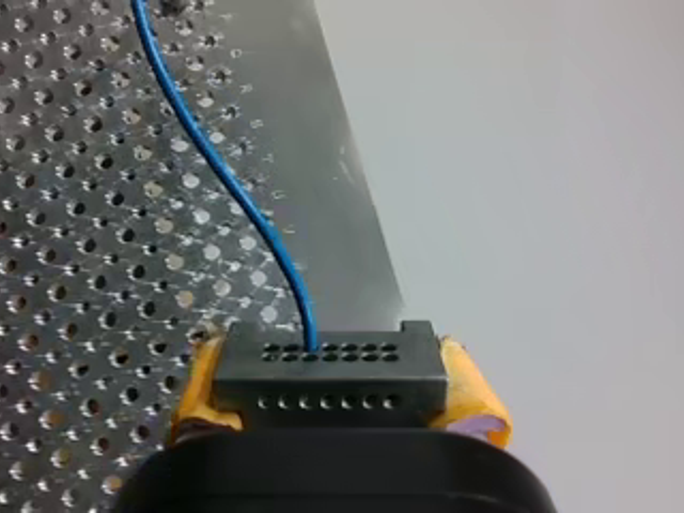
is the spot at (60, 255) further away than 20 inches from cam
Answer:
no
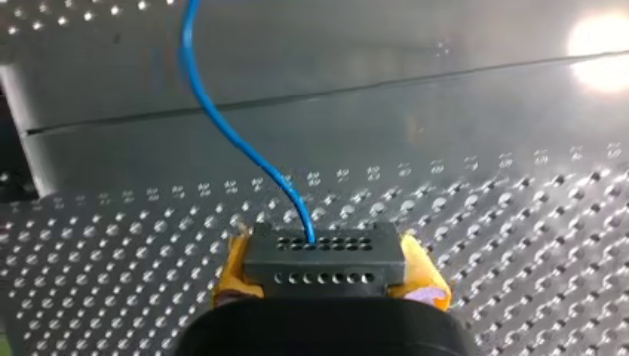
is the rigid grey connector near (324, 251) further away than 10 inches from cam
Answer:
no
